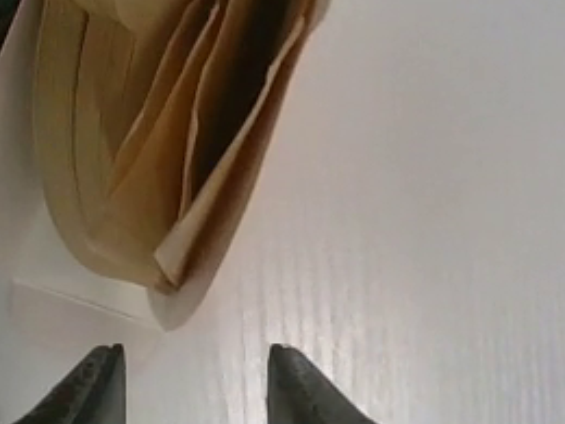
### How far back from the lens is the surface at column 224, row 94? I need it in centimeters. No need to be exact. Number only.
19

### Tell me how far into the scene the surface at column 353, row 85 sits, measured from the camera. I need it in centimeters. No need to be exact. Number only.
29

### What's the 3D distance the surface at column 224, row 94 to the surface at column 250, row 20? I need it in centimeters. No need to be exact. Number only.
2

